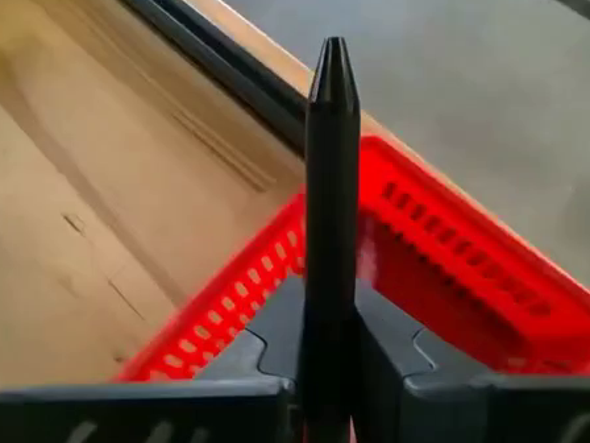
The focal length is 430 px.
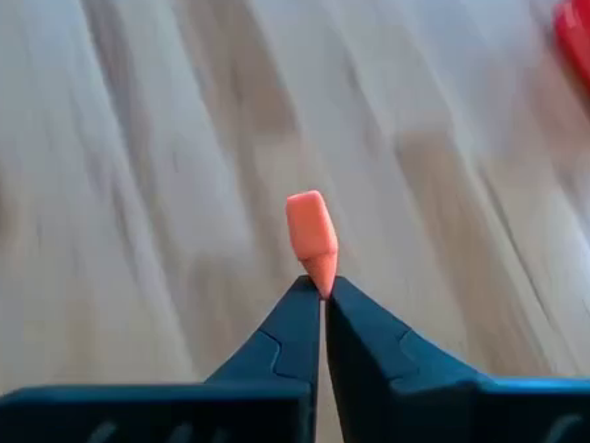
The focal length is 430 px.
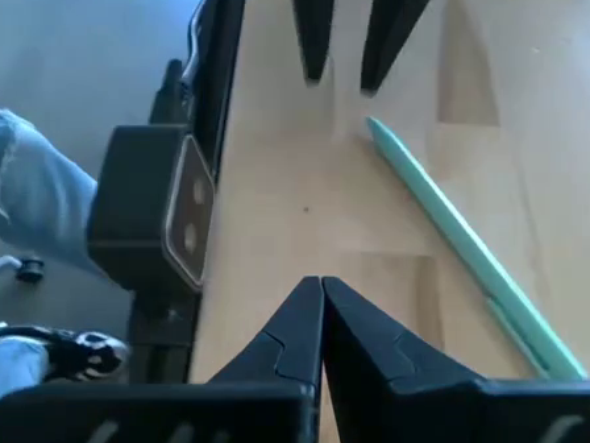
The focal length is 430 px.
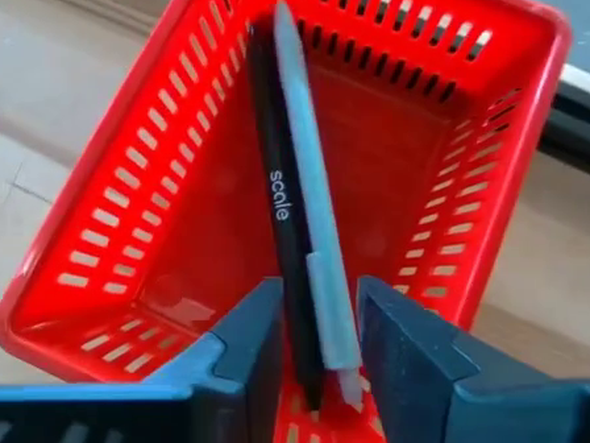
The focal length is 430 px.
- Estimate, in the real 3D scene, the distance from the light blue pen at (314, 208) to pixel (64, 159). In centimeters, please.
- 11 cm
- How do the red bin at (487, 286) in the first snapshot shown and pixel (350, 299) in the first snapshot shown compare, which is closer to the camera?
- Pixel (350, 299) in the first snapshot shown
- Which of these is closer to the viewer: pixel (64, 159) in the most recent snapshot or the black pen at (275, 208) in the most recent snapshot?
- The black pen at (275, 208) in the most recent snapshot
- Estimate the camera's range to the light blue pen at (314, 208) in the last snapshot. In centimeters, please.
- 14 cm
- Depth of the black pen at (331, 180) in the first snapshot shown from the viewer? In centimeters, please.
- 7 cm
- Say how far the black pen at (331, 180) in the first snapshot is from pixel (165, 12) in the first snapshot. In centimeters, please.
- 22 cm
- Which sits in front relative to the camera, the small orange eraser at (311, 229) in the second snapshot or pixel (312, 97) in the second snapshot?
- The small orange eraser at (311, 229) in the second snapshot
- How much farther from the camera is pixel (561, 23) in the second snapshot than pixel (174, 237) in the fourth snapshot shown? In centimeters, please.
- 10 cm
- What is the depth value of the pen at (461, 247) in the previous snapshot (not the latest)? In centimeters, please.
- 18 cm
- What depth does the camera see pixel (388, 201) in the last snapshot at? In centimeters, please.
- 18 cm
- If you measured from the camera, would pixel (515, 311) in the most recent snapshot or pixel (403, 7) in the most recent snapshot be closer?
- Pixel (403, 7) in the most recent snapshot
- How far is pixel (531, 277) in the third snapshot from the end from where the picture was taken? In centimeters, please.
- 23 cm
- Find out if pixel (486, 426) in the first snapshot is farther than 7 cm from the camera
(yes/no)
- No
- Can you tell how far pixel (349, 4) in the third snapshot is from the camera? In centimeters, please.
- 24 cm
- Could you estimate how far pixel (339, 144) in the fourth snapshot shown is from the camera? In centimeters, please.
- 18 cm
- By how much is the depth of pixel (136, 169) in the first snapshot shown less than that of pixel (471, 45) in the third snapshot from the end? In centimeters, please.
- 3 cm
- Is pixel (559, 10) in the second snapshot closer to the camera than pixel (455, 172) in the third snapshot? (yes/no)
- No
